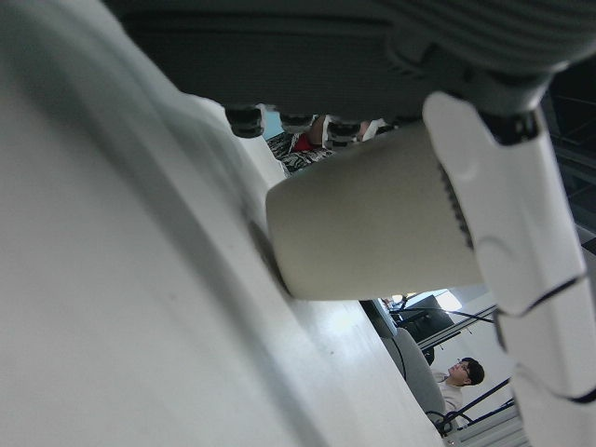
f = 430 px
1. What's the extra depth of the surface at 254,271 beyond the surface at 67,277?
9.6 centimeters
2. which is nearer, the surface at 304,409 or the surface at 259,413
the surface at 259,413
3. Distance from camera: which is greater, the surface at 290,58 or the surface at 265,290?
the surface at 265,290
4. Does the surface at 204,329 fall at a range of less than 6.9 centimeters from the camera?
no
